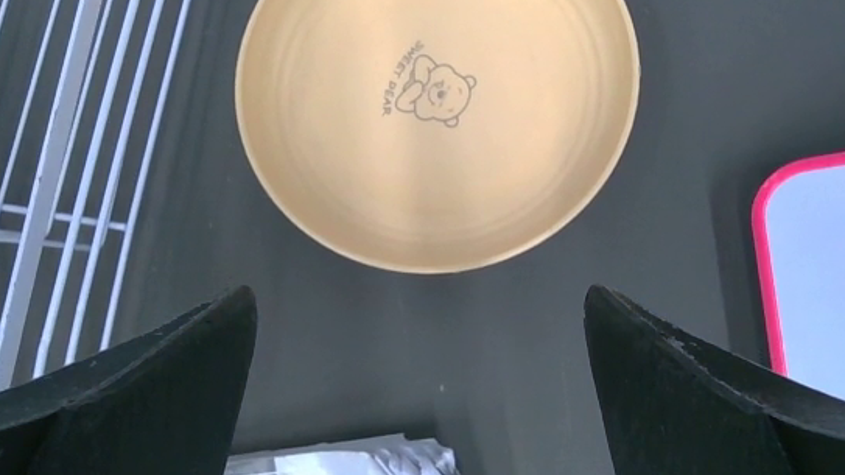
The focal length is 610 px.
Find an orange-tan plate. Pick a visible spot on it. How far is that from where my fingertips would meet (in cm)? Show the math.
Where the fingertips would meet: pixel (418, 298), depth ≈ 14.9 cm
Orange-tan plate: pixel (438, 78), depth ≈ 32.4 cm
Ahead = object depth - fingertip depth = 32.4 - 14.9 = 17.5 cm
Right of the fingertips ≈ 0.6 cm
Down from the fingertips ≈ -9.3 cm
Straight-line distance = sqrt(ahead^2 + right^2 + down^2) = sqrt(17.5^2 + 0.6^2 + (-9.3)^2) = 19.8 cm
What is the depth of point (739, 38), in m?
0.32
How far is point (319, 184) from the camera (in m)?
0.31
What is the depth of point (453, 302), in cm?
31.5
